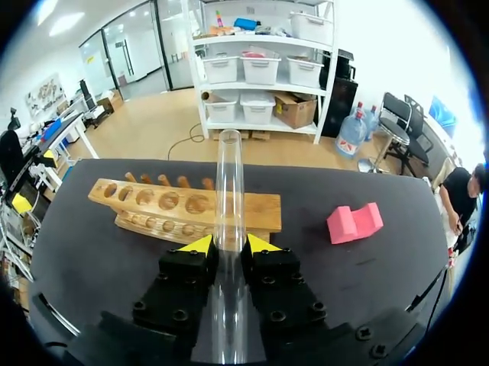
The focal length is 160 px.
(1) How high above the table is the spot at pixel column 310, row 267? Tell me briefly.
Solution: Its height is 0.0 centimeters.
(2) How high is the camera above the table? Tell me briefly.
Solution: It's 20.8 centimeters up.
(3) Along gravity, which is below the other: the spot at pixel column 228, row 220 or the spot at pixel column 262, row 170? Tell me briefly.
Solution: It's the spot at pixel column 262, row 170.
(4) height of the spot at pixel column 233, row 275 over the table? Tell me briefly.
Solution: Its height is 10.1 centimeters.
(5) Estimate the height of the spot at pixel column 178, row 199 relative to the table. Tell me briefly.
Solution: Its height is 8.3 centimeters.
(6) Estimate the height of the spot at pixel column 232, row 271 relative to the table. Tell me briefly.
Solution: It's 10.2 centimeters up.
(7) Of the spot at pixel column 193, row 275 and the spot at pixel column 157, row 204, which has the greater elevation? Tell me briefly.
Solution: The spot at pixel column 193, row 275 is higher.
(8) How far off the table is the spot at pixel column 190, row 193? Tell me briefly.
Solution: It's 8.4 centimeters up.
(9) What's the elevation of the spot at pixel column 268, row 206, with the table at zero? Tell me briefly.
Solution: It's 8.5 centimeters up.
